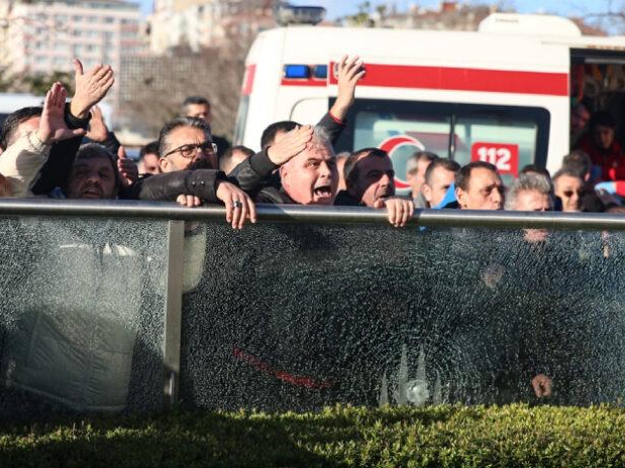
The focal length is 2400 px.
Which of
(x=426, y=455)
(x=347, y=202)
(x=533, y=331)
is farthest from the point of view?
(x=347, y=202)

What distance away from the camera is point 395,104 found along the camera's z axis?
20.2m

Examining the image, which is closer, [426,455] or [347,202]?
[426,455]

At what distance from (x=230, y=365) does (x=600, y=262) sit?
1.84 meters

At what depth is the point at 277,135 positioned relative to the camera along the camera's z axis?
47.0ft

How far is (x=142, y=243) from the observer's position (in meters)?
9.83

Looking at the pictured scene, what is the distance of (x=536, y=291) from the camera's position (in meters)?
10.6

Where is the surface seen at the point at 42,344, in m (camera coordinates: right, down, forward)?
(-1.09, 0.45, 9.64)

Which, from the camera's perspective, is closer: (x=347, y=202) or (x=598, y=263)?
(x=598, y=263)

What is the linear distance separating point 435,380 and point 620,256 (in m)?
1.06

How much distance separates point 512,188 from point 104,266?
184 inches

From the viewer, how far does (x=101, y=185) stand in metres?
11.3

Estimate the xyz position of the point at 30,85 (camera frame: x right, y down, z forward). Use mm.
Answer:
(-6047, -3197, 51406)

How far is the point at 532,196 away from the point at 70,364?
14.8 feet

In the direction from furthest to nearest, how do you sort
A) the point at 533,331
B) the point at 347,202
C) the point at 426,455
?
the point at 347,202, the point at 533,331, the point at 426,455

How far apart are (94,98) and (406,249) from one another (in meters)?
1.49

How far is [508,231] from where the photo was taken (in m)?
10.6

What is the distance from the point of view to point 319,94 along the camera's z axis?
20047 millimetres

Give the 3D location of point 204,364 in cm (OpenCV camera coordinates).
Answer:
(-45, 55, 1001)

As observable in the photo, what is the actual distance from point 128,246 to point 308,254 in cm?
81

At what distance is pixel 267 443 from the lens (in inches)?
364

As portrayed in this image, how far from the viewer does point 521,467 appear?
9.17 m
